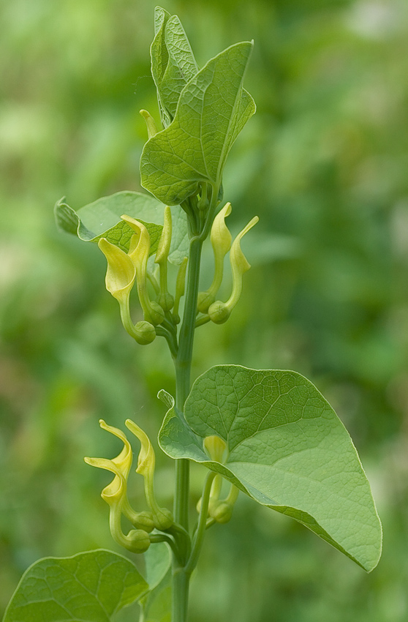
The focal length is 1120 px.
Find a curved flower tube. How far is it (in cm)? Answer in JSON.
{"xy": [121, 497], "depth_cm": 22.8}
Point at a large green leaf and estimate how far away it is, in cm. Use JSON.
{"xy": [281, 453], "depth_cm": 22.0}
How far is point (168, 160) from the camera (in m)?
0.224
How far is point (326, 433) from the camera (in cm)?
21.7
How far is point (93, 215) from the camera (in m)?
0.265
